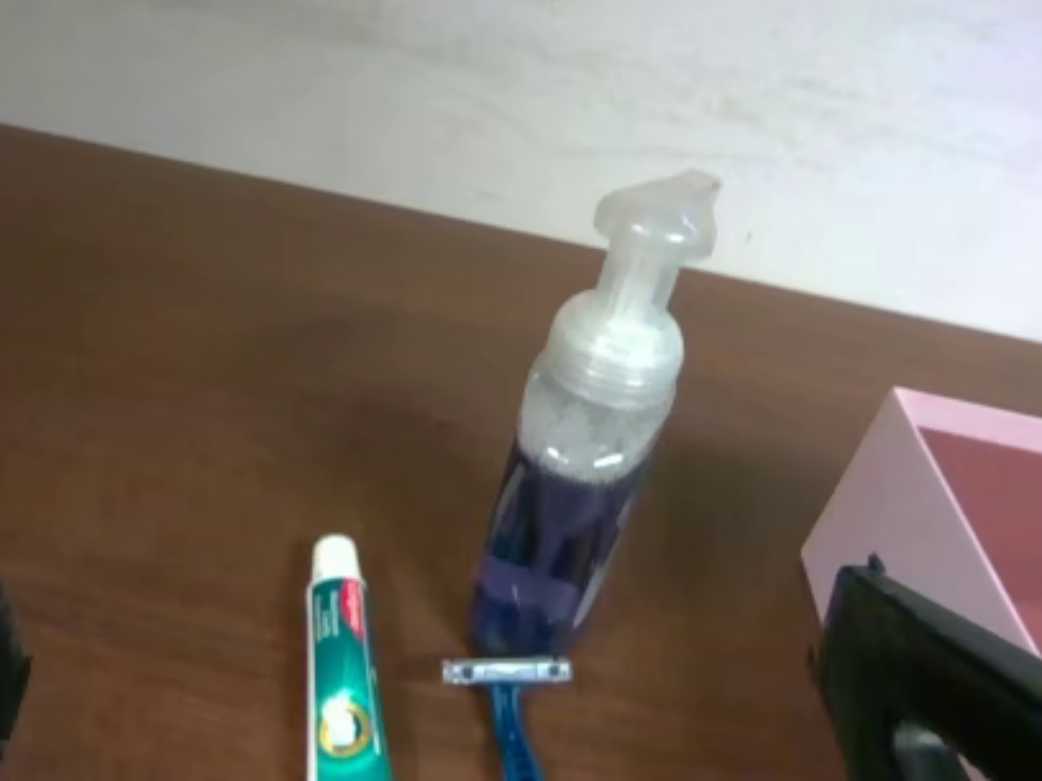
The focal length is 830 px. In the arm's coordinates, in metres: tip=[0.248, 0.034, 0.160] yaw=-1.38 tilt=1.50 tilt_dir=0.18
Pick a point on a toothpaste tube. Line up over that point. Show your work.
Toothpaste tube: at (354, 743)
Going straight down, the gripper lands: below the picture
Gap right in the picture ≈ 0.004 m
Gap up in the picture ≈ 0.084 m
Picture right, in the arm's axes = (cos(yaw), sin(yaw)) = (cos(-1.38), sin(-1.38)) = (0.190, -0.982)
Picture up, in the arm's axes = (-sin(yaw), cos(yaw)) = (0.982, 0.190)
Move = gap right * picture right + gap up * picture up = 0.004 * (0.190, -0.982) + 0.084 * (0.982, 0.190) = (0.083, 0.012) m
Target = tip + move = (0.248, 0.034) + (0.083, 0.012) = (0.331, 0.046) m
Distance to move = sqrt(0.083^2 + 0.012^2) = 0.084 m
Lined up before the move (within 0.02 m)? 0.084 >= 0.02, so no
